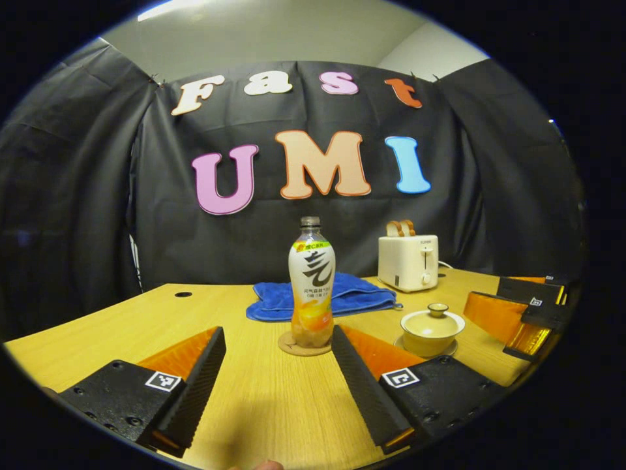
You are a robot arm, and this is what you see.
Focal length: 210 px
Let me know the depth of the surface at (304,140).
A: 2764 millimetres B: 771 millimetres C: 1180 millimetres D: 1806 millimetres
B
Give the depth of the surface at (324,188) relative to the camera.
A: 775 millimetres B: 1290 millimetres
A
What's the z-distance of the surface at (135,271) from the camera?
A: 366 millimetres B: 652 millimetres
B
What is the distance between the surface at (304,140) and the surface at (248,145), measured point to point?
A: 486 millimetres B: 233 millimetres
B
